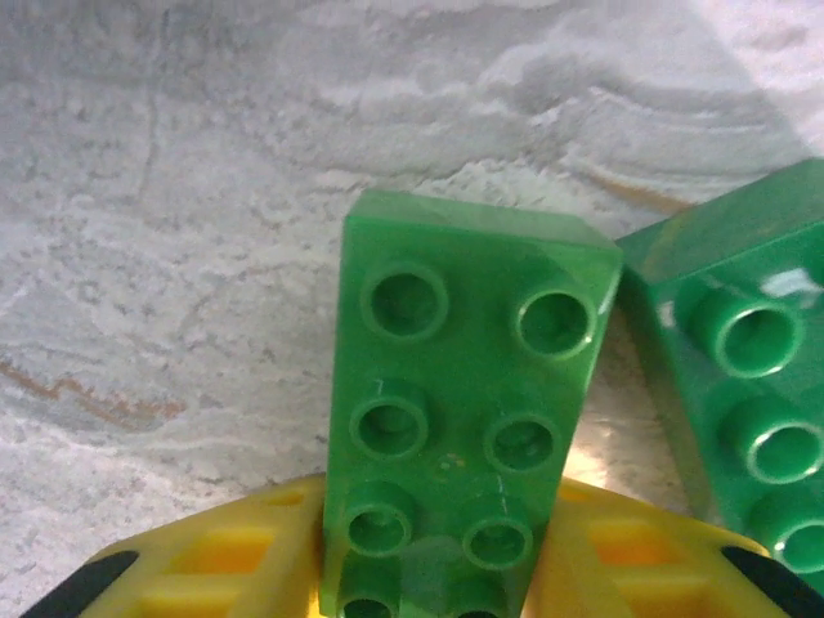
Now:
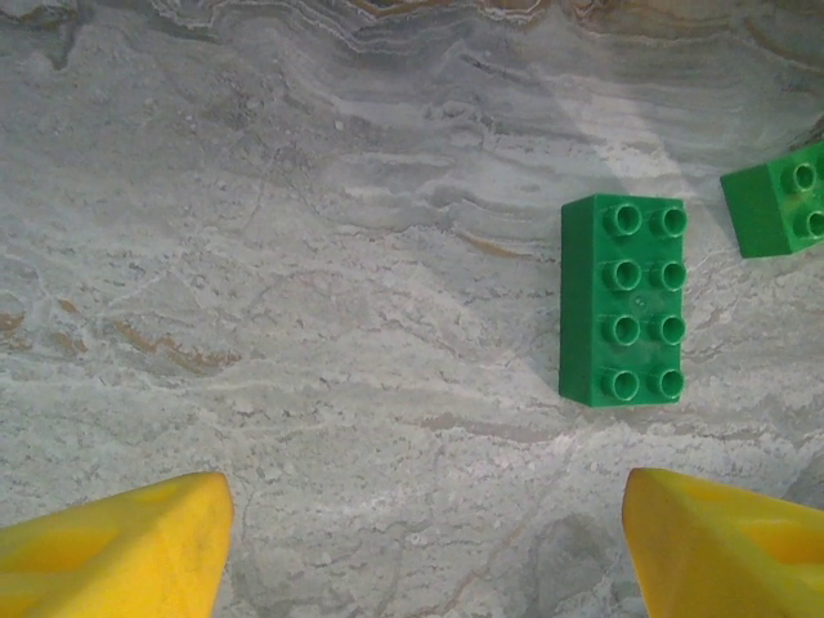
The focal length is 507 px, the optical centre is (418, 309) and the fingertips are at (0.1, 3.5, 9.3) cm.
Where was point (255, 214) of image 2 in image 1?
[153, 164]
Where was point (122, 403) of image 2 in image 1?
[39, 464]
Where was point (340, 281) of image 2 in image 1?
[331, 281]
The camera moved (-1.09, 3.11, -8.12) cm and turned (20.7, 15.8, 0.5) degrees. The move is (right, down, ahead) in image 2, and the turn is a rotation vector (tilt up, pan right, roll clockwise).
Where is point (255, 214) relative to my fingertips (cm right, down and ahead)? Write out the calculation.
Same point in image 1: (153, 164)
Lens distortion: small
With the camera's turn undone = (153, 164) rotated by (-20.7, -15.8, -0.5) degrees = (-46, 345)
Shift in x = -46 − 255 = -301 px
Pixels from centre = -46 − 418 = -464 px
Depth = (focal length × move right − pixels from centre × move ahead) ÷ shift = (507 × (-1.09) − (-464) × (-8.12)) ÷ (-301) = (-552.63 − 3767.68) ÷ (-301) = -4320.31 ÷ (-301) = 14.4 cm
Right of the camera = (x − centre x) × depth ÷ focal length = (255 − 418) × 14.4 ÷ 507 = -4.6 cm
Down from the camera = (y − centre y) × depth ÷ focal length = (214 − 309) × 14.4 ÷ 507 = -2.7 cm
Offset = (right, down, depth) − fingertips = (-4.6, -2.7, 14.4) − (0.1, 3.5, 9.3) = (-4.7, -6.2, 5.1) cm
Between the fingers? no
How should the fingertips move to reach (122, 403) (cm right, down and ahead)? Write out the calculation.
Same point in image 1: (39, 464)
Lens distortion: small
With the camera's turn undone = (39, 464) rotated by (-20.7, -15.8, -0.5) degrees = (-410, 828)
Shift in x = -410 − 122 = -532 px
Pixels from centre = -410 − 418 = -828 px
Depth = (focal length × move right − pixels from centre × move ahead) ÷ shift = (507 × (-1.09) − (-828) × (-8.12)) ÷ (-532) = (-552.63 − 6723.36) ÷ (-532) = -7275.99 ÷ (-532) = 13.7 cm
Right of the camera = (x − centre x) × depth ÷ focal length = (122 − 418) × 13.7 ÷ 507 = -8.0 cm
Down from the camera = (y − centre y) × depth ÷ focal length = (403 − 309) × 13.7 ÷ 507 = 2.5 cm
Offset = (right, down, depth) − fingertips = (-8.0, 2.5, 13.7) − (0.1, 3.5, 9.3) = (-8.1, -1.0, 4.4) cm
Between the fingers? no
